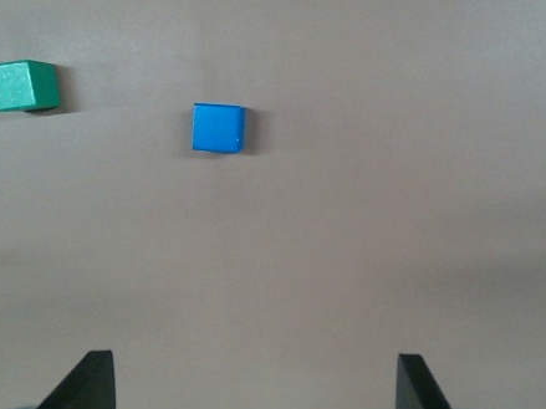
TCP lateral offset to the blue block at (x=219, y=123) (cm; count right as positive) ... -6.3
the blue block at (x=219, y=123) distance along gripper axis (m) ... 0.353
